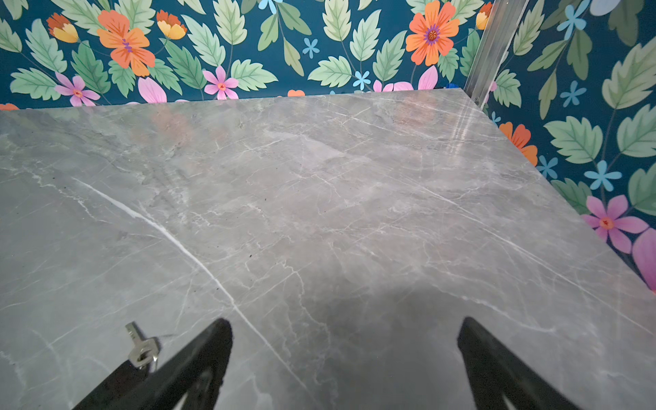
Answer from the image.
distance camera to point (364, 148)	30 cm
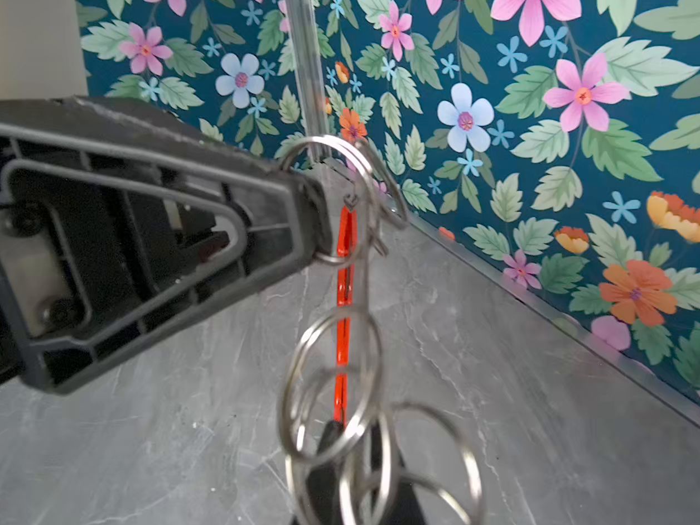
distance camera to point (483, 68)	42 cm
